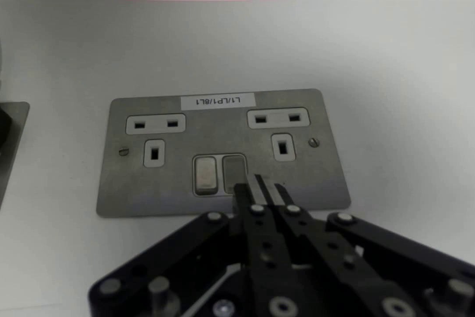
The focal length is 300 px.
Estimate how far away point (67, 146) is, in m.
0.199
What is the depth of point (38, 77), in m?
0.228
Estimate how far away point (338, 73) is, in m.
0.215
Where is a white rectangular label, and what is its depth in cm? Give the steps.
Position in the image: (218, 102)
Endpoints: (181, 103), (255, 99)
Span in the image = √((255 − 181)² + (103 − 99)²) = 74 px
Physical span ≈ 5.1 cm
Distance = focal length × physical span ÷ span in the image = 300 × 5.1 ÷ 74 = 20.7 cm
